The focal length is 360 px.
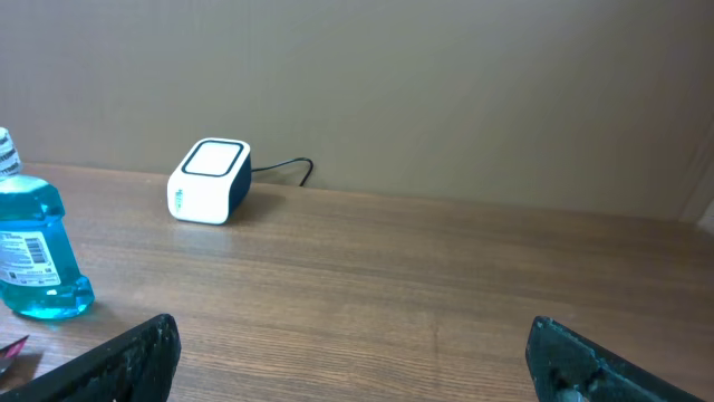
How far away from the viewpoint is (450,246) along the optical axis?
19.93 inches

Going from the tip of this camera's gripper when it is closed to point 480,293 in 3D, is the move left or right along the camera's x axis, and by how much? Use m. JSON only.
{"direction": "right", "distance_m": 0.146}

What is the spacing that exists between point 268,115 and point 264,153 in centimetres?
6.9

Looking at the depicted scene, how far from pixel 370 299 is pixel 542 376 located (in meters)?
0.313

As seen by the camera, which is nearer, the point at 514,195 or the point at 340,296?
the point at 340,296

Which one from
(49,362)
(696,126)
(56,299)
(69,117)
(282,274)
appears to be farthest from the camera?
(69,117)

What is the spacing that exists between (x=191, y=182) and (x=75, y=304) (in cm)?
20.2

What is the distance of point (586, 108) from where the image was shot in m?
0.571

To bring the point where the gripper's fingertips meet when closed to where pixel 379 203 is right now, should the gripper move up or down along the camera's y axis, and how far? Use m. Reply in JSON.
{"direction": "up", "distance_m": 0.028}

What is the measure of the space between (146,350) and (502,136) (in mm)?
612

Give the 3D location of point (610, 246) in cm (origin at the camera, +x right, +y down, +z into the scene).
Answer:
(38.4, 6.9, 53.5)

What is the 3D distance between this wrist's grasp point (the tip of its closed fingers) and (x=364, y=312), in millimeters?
293

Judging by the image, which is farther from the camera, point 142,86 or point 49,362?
point 142,86

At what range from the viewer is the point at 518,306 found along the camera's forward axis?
40.0 centimetres

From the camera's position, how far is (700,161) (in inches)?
23.30

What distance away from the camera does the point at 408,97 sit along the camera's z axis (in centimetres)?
58.4

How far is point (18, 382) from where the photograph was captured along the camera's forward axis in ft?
0.911

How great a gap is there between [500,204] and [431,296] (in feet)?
1.032

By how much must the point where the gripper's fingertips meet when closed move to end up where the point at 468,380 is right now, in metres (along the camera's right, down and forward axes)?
(0.098, 0.119, 0.213)

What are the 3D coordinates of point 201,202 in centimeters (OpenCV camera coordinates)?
(-20.8, 0.4, 49.3)

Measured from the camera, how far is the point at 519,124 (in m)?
0.589

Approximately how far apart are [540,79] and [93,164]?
79.8cm

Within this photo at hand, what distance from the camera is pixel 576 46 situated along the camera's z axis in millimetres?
535

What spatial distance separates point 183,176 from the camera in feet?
1.632

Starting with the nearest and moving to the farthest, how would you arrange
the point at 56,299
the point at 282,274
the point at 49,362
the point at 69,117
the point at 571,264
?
the point at 49,362 → the point at 56,299 → the point at 282,274 → the point at 571,264 → the point at 69,117

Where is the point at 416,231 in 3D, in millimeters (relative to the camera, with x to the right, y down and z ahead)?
(93, 47, 536)

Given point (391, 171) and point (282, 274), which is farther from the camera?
point (391, 171)
